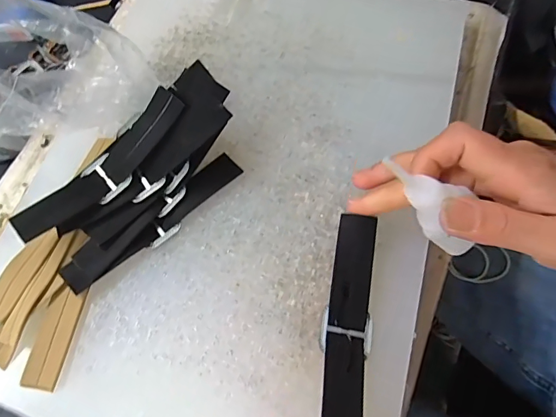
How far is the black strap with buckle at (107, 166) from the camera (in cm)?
26.5
